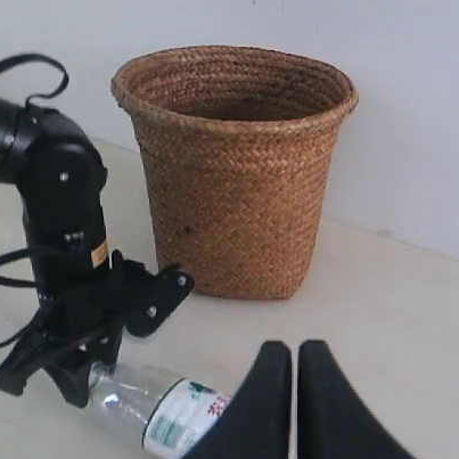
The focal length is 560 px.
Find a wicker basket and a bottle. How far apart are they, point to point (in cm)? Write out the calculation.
Wicker basket: at (237, 124), depth ≈ 50.0 cm
Bottle: at (163, 409), depth ≈ 47.3 cm
Gap in the image plane ≈ 25.1 cm
Depth gap = 50.0 − 47.3 = 2.7 cm
Straight-line distance = √(gap in the image plane² + depth gap²) = √(25.1² + 2.7²) = 25.2 cm
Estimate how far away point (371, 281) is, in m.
0.704
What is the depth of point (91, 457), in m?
0.482
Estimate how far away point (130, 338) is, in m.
0.601
